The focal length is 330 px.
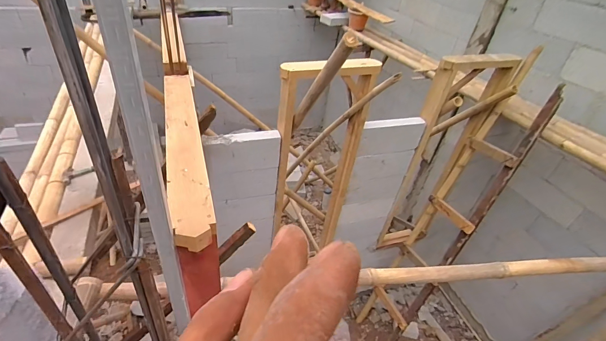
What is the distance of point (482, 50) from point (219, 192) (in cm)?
207.6

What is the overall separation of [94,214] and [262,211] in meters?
0.938

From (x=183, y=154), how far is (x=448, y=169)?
199.1cm

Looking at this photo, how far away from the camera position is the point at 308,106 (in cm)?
149.5

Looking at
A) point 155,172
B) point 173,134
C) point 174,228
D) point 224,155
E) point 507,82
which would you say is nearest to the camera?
point 155,172

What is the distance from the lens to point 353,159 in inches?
76.00

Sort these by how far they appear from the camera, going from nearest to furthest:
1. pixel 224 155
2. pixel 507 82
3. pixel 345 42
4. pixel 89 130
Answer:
1. pixel 89 130
2. pixel 345 42
3. pixel 224 155
4. pixel 507 82

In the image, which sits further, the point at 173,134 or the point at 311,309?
the point at 173,134

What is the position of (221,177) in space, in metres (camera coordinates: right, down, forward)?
(-0.437, 0.040, 1.704)

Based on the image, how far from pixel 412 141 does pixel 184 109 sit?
4.599 ft

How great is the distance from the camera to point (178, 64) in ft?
4.437

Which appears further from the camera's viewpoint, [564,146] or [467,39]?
[467,39]

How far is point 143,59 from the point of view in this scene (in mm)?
2052

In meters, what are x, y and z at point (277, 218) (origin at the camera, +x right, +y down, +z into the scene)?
(-0.163, 0.291, 1.975)

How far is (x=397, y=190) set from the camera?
2.196 metres

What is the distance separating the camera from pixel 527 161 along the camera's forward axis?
2.179 metres

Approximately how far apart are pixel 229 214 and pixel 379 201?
1.011 meters

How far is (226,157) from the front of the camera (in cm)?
163.3

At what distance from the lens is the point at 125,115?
1.546 ft

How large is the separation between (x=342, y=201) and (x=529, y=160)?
3.912ft

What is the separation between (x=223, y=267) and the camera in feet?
5.971

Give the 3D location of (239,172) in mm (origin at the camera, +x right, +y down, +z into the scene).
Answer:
(-344, 13, 1718)

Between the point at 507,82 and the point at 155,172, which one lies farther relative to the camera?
the point at 507,82
